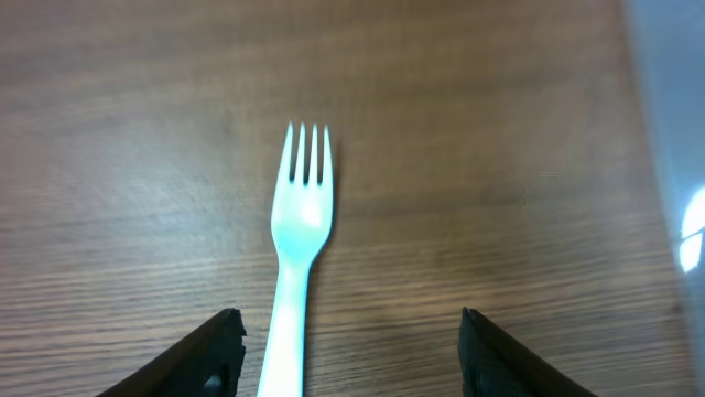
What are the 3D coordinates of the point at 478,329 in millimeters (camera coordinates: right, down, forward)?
(29, 30, 81)

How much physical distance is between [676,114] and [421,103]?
0.383ft

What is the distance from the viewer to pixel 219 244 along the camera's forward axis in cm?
15.4

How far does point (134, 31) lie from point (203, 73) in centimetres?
3.9

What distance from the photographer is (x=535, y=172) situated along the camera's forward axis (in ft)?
0.52

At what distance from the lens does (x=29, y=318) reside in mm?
149

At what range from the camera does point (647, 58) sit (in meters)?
0.16

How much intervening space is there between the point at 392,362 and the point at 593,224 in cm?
10.7

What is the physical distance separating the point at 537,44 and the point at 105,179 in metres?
0.21

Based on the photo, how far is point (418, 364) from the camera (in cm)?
14.9

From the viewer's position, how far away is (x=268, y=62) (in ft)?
0.54

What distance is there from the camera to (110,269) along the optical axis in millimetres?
152

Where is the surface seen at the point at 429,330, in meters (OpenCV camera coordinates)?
(0.032, 0.055, 0.151)

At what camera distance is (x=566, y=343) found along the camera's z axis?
15.1 cm

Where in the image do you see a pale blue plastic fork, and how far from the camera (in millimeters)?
(300, 238), 152 millimeters
